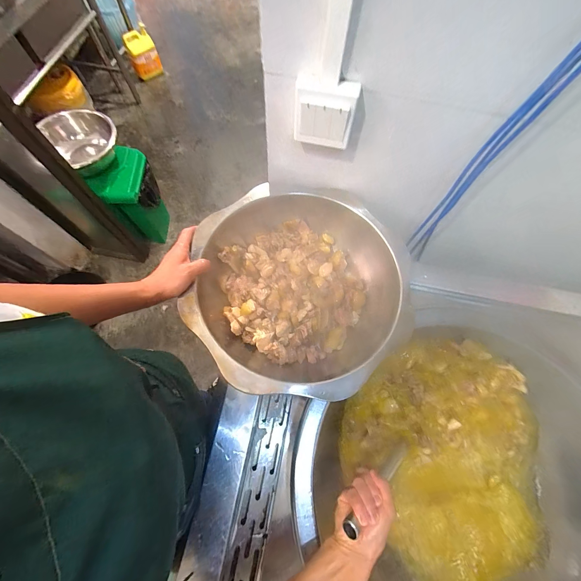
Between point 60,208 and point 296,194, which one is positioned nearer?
point 296,194

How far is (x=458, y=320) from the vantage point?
21.70 inches

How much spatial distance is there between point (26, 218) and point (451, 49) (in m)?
1.659

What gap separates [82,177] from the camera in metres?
1.182

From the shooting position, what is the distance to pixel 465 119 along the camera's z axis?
1.246 ft

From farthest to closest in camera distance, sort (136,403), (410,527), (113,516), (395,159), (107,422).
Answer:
1. (410,527)
2. (395,159)
3. (136,403)
4. (107,422)
5. (113,516)

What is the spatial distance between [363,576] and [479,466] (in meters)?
0.331

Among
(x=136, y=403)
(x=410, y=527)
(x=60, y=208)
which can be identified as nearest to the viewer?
(x=136, y=403)

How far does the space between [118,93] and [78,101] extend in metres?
0.561

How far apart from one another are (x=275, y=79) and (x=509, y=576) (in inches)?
35.84

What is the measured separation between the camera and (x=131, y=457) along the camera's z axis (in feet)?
0.677

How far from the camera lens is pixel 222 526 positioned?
1.381 ft

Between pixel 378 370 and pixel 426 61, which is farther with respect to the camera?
pixel 378 370

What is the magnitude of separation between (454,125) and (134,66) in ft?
8.348

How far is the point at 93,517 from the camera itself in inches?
6.72

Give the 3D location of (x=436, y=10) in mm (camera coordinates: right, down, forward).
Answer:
(159, -304, 301)

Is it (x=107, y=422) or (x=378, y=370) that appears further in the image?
(x=378, y=370)

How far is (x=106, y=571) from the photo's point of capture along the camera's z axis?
0.540 ft

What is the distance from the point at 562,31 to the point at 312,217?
388 mm

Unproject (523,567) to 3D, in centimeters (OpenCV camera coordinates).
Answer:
(41.3, 49.0, 49.0)

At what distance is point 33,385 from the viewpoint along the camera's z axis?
0.631 ft

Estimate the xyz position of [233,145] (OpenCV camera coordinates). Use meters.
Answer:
(-0.408, -1.042, 1.986)

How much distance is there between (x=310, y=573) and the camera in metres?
0.350
